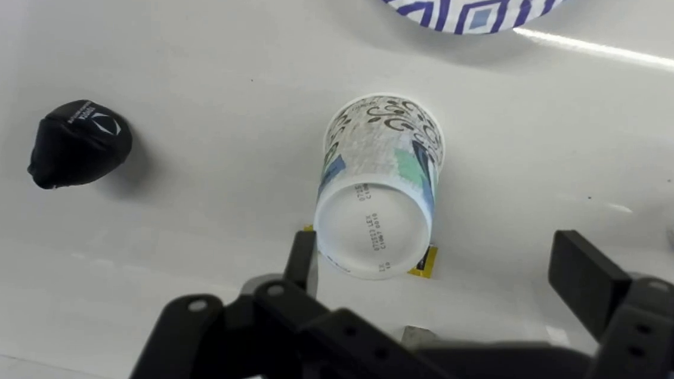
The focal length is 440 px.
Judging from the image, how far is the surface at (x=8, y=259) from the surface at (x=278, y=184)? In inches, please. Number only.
11.3
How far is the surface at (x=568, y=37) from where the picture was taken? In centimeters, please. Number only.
26.2
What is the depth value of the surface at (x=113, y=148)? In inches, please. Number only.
12.3
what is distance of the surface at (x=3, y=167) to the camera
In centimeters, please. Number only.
37.7
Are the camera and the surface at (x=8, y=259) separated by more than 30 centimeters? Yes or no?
Yes
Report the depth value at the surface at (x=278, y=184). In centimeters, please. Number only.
34.2
